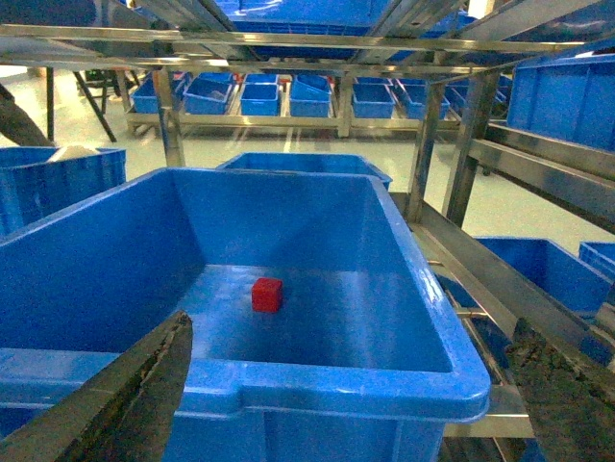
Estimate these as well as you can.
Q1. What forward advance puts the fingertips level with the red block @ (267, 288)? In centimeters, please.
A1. 34.6cm

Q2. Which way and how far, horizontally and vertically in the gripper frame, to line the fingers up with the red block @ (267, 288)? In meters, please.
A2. left: 0.080m, down: 0.255m

